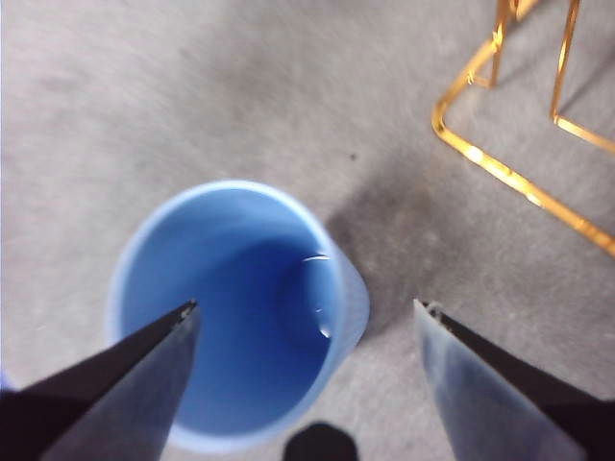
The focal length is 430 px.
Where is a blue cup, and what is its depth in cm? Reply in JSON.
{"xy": [237, 247], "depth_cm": 19.2}
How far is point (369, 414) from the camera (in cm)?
21.9
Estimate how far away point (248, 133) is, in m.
0.27
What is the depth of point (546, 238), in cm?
20.8
